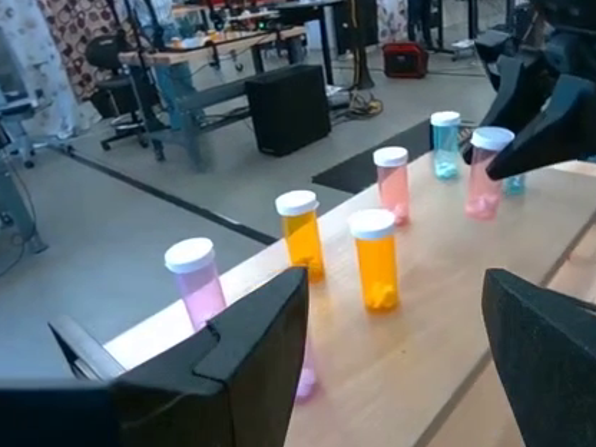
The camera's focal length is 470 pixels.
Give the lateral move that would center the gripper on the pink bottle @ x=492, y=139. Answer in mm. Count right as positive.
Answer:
73
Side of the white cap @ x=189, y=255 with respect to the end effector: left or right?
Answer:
left
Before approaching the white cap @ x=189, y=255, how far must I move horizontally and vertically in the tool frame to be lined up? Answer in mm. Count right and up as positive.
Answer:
(-106, -55)
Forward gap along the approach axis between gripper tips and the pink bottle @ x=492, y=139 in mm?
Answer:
203
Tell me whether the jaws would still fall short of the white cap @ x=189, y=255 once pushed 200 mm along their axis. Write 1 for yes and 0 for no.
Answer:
0
